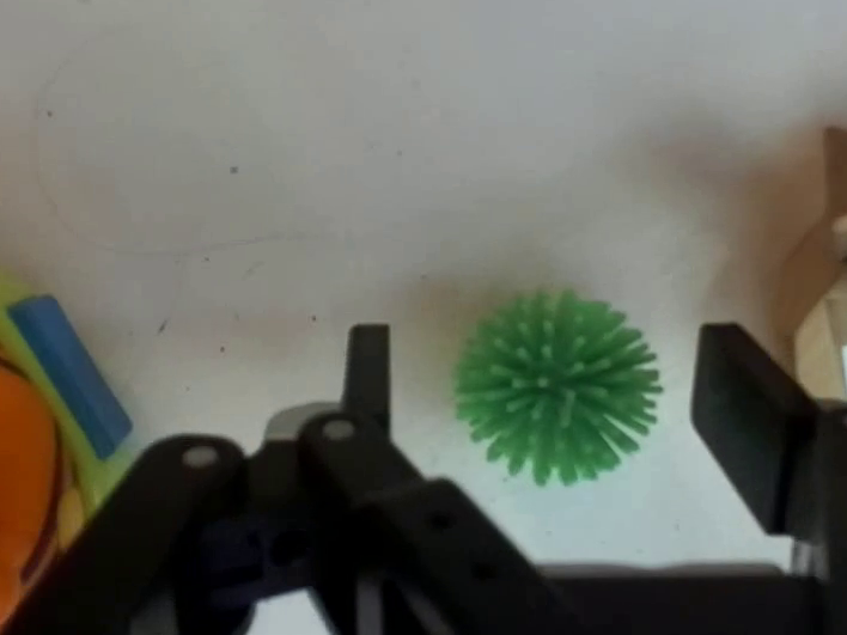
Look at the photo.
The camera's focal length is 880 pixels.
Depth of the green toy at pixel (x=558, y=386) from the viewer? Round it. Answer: 6 inches.
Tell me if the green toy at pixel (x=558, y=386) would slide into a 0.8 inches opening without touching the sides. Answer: No.
